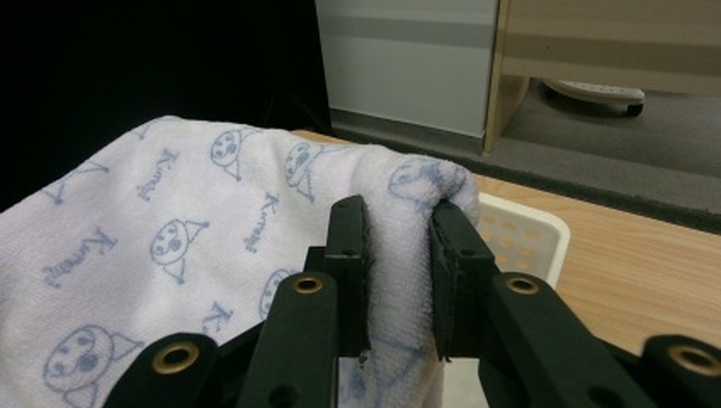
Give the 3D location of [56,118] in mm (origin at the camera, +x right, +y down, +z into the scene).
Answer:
(-701, -198, 848)

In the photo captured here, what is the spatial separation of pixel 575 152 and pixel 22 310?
1.592 meters

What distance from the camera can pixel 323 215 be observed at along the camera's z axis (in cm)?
11.7

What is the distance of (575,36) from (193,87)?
1.146 meters

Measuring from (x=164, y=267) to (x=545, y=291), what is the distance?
133mm

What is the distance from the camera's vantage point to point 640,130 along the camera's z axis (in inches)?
56.97

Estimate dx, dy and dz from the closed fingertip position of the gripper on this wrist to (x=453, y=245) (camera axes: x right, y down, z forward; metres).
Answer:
(0.011, 0.002, -0.035)

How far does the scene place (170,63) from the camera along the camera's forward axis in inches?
40.74

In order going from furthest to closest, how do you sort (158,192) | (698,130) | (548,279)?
(698,130)
(548,279)
(158,192)

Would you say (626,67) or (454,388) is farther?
(626,67)

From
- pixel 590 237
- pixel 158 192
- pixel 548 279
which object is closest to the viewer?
pixel 158 192

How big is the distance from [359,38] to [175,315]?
1.389m

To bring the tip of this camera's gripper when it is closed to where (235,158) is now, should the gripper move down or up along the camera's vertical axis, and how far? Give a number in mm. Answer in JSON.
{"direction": "up", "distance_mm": 27}

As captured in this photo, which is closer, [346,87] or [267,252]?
[267,252]

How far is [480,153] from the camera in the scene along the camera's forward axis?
1.459 metres

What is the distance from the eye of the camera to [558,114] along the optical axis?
1.603 meters

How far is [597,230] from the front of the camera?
33.9cm

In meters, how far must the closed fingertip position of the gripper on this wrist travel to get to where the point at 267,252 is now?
0.047

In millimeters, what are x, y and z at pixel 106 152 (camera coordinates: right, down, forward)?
(-119, -24, 172)

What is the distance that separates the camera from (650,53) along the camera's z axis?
3.352ft

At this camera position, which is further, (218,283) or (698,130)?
(698,130)

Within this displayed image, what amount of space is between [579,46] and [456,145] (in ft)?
1.734

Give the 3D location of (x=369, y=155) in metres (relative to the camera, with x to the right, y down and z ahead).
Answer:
(0.003, -0.015, 0.114)

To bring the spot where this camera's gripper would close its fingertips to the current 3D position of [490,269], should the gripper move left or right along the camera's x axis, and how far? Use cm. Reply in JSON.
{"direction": "right", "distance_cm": 1.8}

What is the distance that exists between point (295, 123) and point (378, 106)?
13.65 inches

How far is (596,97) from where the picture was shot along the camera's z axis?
1.519m

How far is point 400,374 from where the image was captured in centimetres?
8.3
